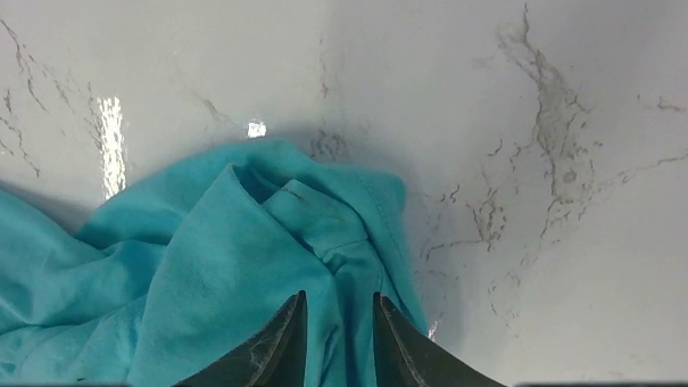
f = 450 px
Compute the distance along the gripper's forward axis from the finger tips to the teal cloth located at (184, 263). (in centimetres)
2.0 centimetres

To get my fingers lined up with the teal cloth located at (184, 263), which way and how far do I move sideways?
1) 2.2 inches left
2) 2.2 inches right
1

